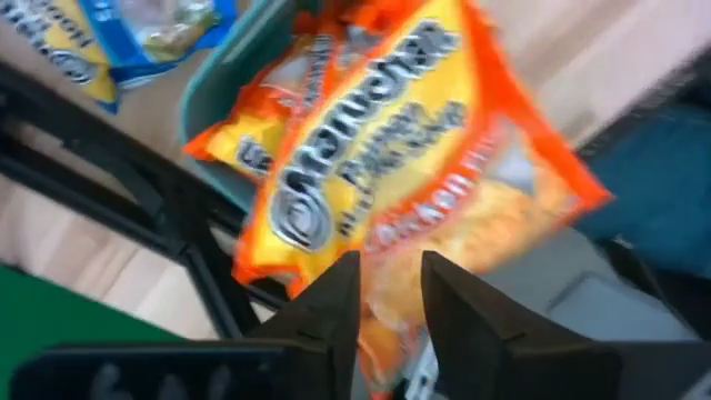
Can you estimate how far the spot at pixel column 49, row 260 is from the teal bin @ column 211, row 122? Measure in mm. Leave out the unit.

261

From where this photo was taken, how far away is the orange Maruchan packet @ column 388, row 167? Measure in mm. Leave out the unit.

156

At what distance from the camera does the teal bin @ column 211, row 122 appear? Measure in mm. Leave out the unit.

197

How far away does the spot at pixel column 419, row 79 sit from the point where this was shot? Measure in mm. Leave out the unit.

148

